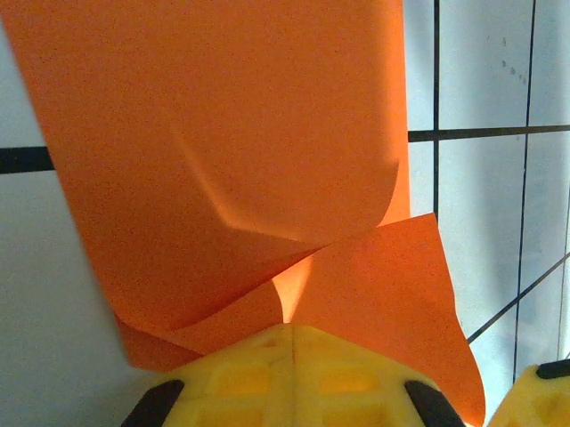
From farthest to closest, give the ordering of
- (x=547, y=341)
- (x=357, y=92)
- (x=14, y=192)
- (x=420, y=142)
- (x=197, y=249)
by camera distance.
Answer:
(x=547, y=341)
(x=420, y=142)
(x=357, y=92)
(x=197, y=249)
(x=14, y=192)

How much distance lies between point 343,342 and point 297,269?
22mm

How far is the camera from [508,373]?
0.707 feet

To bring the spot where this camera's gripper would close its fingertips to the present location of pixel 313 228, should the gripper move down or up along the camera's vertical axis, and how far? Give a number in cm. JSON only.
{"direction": "up", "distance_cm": 3.1}

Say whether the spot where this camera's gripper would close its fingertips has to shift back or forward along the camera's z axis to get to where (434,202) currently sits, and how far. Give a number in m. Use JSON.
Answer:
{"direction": "forward", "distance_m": 0.044}

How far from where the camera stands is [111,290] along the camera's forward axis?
0.217ft

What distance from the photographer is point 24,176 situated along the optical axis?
56 millimetres

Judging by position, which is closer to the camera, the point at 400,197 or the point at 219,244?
the point at 219,244

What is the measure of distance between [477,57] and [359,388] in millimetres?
145

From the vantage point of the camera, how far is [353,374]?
0.236ft

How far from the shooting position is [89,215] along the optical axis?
0.205ft

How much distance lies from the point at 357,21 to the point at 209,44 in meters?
0.049

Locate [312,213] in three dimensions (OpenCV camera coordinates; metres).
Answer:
(0.008, 0.000, 0.096)

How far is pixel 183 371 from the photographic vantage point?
0.223 feet

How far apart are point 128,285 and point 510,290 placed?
0.214 m

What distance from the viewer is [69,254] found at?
0.061 meters

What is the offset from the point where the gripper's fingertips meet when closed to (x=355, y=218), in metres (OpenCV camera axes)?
(0.021, -0.033, 0.014)

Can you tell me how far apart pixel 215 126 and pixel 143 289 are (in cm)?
3.7

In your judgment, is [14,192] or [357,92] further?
[357,92]

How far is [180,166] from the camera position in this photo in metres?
0.072

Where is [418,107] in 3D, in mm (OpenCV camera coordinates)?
(48, -39, 124)

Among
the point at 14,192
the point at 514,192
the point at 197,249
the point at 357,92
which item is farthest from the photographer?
the point at 514,192

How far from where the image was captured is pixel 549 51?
0.205 m

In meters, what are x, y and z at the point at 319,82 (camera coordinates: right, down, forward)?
(0.009, -0.035, 0.093)

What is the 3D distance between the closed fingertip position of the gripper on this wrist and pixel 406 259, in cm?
5.1
